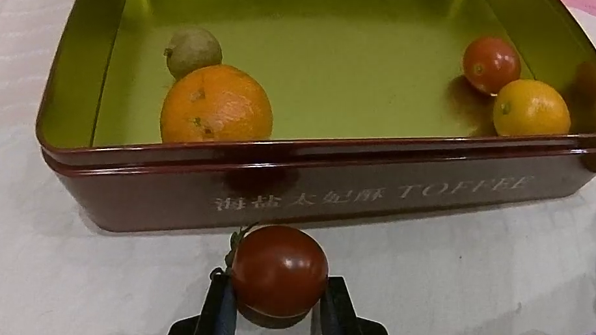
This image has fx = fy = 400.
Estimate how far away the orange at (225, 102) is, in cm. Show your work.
Physical size ≈ 3.7 cm
Endpoints: (163, 104), (269, 101)
Size in pixels = sqrt((269 - 163)^2 + (104 - 101)^2) = 106 px
Distance from the camera = focal length * physical size / size in pixels = 400 * 3.7 / 106 = 14.0 cm
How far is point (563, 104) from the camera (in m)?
0.147
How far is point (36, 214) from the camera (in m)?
0.141
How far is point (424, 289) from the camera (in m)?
0.137
